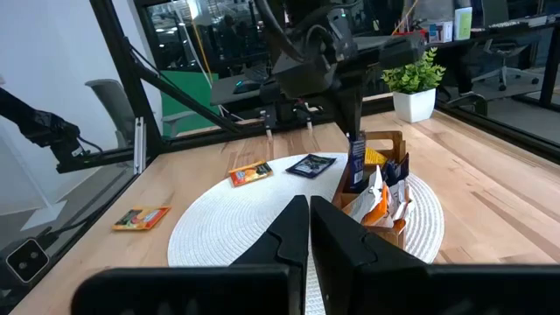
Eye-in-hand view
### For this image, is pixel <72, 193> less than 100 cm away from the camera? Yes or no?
no

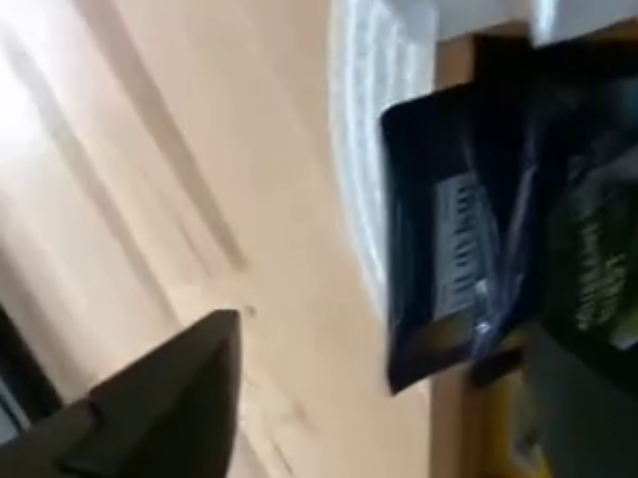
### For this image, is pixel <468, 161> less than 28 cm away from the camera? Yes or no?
yes

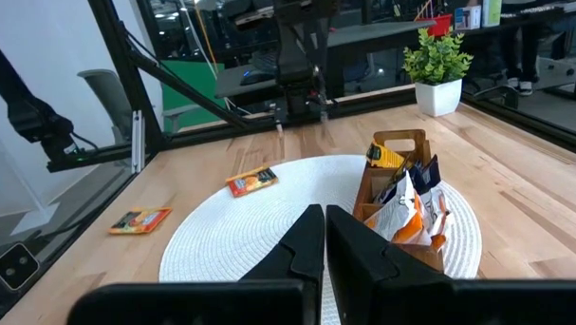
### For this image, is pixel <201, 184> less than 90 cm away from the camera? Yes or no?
yes

